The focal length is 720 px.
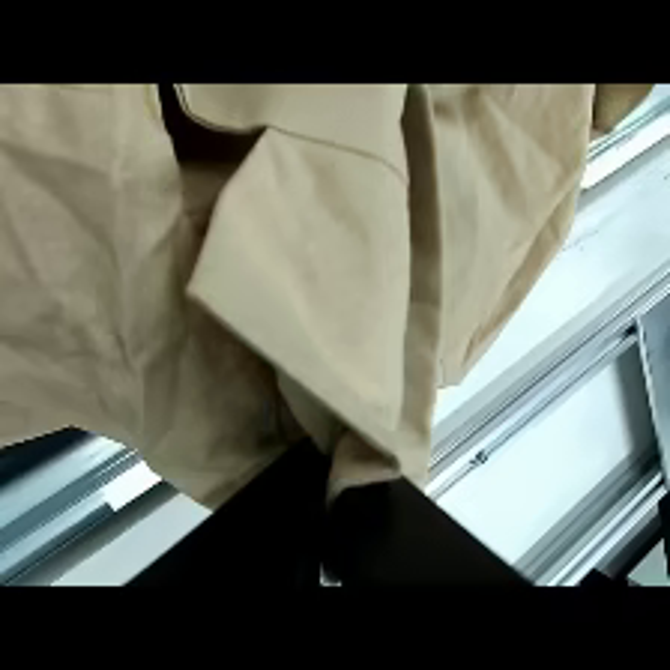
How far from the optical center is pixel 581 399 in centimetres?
44.8

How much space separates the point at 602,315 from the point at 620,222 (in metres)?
0.056

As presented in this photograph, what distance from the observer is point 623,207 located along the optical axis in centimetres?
42.2

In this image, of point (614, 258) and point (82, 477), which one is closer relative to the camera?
point (82, 477)

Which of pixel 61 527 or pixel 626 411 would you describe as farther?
pixel 626 411

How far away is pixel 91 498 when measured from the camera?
0.938 feet

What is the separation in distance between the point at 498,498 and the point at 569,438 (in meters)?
0.067

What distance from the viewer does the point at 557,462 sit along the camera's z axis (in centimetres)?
45.1

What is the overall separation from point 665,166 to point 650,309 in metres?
0.090

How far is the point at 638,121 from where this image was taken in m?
0.407

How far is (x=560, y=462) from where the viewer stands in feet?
1.487

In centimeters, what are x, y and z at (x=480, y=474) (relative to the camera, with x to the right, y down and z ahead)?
(9.5, 7.3, 40.9)

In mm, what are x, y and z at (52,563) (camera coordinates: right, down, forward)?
(-103, 86, 283)

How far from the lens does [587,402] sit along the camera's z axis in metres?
0.453

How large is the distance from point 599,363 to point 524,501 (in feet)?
0.316

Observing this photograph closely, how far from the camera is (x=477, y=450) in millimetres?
399

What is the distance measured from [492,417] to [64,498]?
0.232 m

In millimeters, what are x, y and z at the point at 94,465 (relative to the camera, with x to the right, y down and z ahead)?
(-86, 47, 283)

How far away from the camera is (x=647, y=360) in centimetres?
47.2
